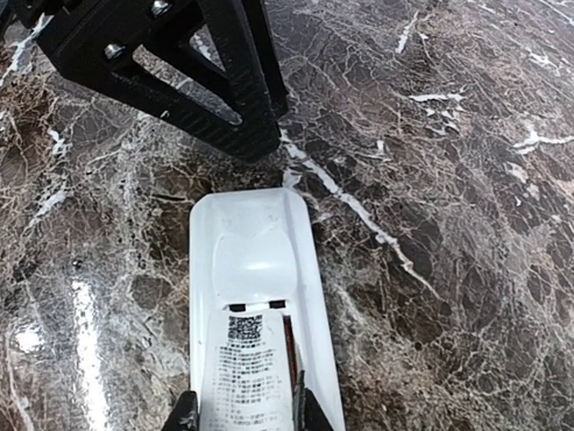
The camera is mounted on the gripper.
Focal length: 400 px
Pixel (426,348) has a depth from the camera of 145 mm.
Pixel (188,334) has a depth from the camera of 146 mm.
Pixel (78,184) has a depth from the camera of 188 mm.
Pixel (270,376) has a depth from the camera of 102 mm.
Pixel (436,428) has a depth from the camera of 127 mm.
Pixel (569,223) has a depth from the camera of 182 mm.
